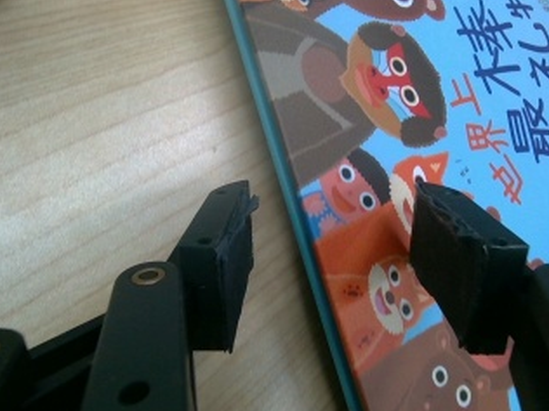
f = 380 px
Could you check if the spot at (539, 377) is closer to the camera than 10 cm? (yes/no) yes
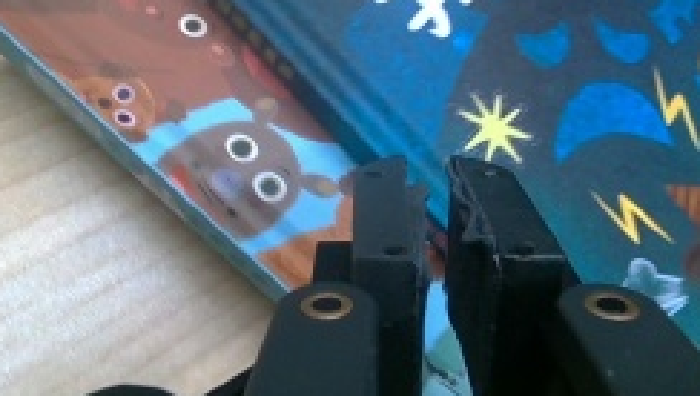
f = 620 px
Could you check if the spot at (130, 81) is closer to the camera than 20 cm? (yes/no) yes
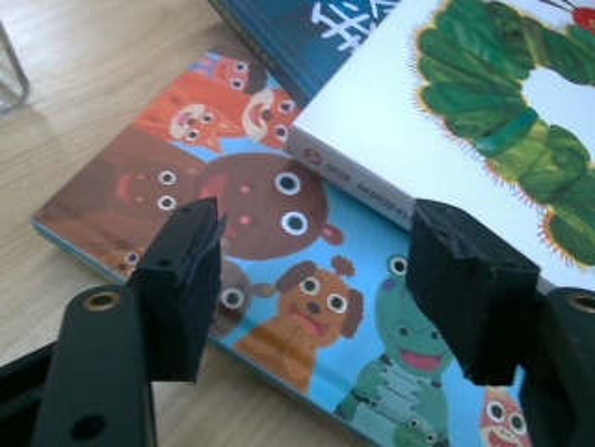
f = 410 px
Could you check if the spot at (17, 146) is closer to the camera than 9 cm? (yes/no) no
